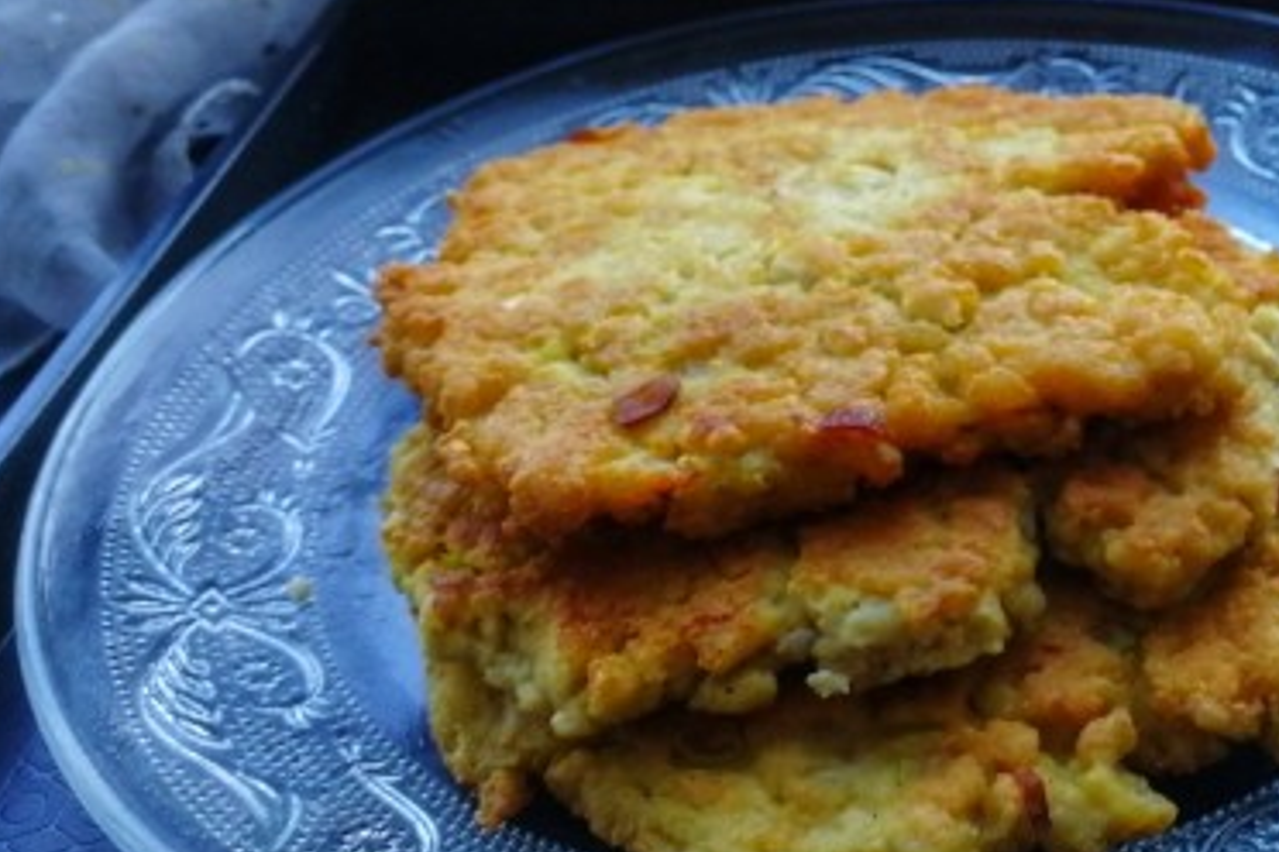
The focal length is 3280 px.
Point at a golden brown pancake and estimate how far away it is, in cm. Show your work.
Position in the image: (816, 300)
Opposite edges: (390, 362), (1270, 266)
Apparent span = sqrt((1270 - 390)^2 + (362 - 266)^2) = 885 px
Physical span ≈ 11.3 cm
Distance from the camera = focal length * physical span / apparent span = 3280 * 11.3 / 885 = 41.9 cm
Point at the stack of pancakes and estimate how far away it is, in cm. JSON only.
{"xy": [881, 489], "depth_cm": 39.2}
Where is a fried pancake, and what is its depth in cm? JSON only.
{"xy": [1046, 709], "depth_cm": 37.4}
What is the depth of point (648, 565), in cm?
38.6
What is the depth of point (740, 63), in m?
0.507
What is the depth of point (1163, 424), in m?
0.404
